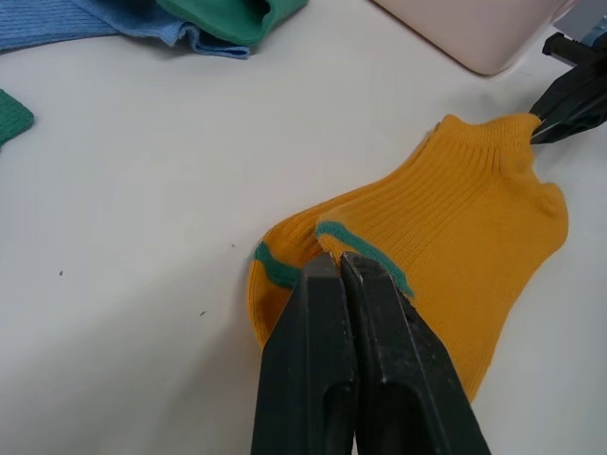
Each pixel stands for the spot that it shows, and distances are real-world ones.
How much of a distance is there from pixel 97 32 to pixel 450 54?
0.277 meters

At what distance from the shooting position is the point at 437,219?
17.7 centimetres

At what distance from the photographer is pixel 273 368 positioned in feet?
0.198

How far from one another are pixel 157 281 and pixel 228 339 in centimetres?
3.0

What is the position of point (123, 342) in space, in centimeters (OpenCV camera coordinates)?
(-5.2, 3.3, 10.8)

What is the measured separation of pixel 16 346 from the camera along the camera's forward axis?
99mm

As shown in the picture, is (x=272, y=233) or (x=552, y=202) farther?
(x=552, y=202)

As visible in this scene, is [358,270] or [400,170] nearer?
[358,270]

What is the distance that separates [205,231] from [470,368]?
0.356ft

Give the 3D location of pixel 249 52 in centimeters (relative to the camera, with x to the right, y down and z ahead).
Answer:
(-3.1, -10.1, 21.8)

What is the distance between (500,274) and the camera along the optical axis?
0.561 ft

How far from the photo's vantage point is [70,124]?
149 millimetres

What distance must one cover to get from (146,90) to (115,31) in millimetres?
44

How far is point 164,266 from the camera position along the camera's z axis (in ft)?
0.412

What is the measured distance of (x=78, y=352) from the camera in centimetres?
10.3

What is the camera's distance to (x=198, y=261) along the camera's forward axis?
5.13 inches

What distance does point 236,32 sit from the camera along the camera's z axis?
20.8cm

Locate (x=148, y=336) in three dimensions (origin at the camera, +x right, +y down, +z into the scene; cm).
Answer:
(-4.6, 3.2, 11.1)

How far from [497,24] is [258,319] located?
0.306 metres

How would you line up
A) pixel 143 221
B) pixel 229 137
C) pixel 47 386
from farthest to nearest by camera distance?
pixel 229 137, pixel 143 221, pixel 47 386

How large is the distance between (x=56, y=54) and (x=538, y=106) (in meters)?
0.258

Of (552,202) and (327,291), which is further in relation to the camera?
(552,202)

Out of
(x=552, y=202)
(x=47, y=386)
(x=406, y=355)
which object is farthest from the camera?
(x=552, y=202)
